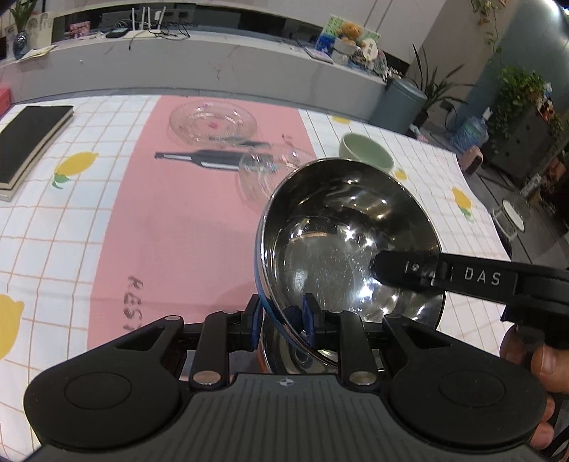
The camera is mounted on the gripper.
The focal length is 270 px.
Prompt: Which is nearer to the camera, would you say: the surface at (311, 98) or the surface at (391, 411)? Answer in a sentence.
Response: The nearer one is the surface at (391, 411).

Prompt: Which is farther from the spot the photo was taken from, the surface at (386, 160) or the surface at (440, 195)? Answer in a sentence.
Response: The surface at (440, 195) is the more distant one.

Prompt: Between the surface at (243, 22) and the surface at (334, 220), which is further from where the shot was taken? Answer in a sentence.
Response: The farther one is the surface at (243, 22).

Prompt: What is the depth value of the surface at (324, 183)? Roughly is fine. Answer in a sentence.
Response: That's 18 cm.

